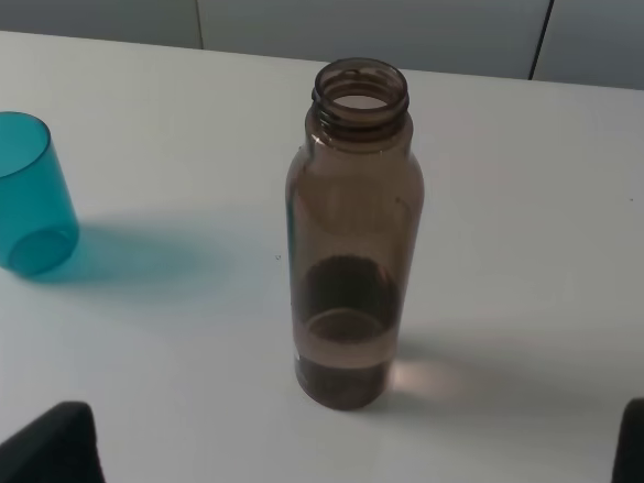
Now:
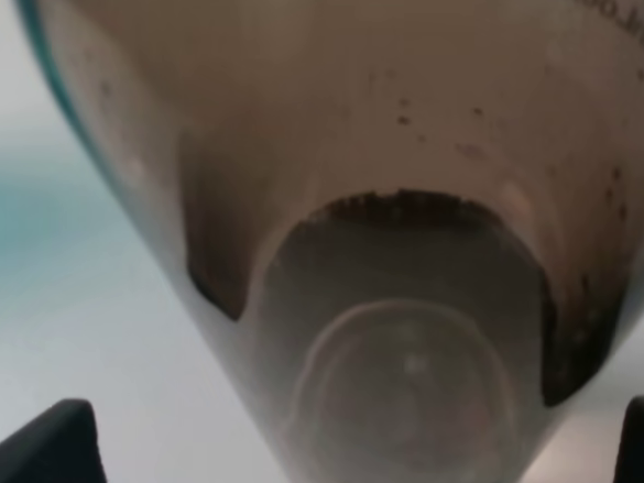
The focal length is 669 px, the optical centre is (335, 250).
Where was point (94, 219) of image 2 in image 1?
[184, 248]
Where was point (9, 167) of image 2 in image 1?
[139, 220]
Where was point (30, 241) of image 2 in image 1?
[152, 256]
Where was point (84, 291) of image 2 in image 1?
[180, 280]
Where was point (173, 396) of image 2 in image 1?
[225, 327]
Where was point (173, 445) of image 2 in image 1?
[225, 346]
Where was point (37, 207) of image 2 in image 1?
[155, 240]
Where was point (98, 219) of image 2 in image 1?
[186, 248]
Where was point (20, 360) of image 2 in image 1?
[151, 308]
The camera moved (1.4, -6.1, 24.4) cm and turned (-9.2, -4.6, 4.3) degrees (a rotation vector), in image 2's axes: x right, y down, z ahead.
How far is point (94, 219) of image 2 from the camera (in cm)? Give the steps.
In image 1: (184, 248)
Lens distortion: small
Without the rotation = (184, 248) rotated by (9.2, 4.6, -4.3) degrees = (234, 150)
Parallax in x = 234 - 94 = 140 px
Pixels from centre = 234 - 335 = -101 px
Depth = (focal length · move right - pixels from centre · move ahead) / parallax = (669 · 1.4 - (-101) · 24.4) / 140 = (936.6 - (-2464.4)) / 140 = 3401 / 140 = 24.3 cm
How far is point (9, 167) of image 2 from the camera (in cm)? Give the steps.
In image 1: (139, 220)
Lens distortion: small
Without the rotation = (139, 220) rotated by (9.2, 4.6, -4.3) degrees = (187, 125)
Parallax in x = 187 - 9 = 178 px
Pixels from centre = 187 - 335 = -148 px
Depth = (focal length · move right - pixels from centre · move ahead) / parallax = (669 · 1.4 - (-148) · 24.4) / 178 = (936.6 - (-3611.2)) / 178 = 4547.8 / 178 = 25.5 cm
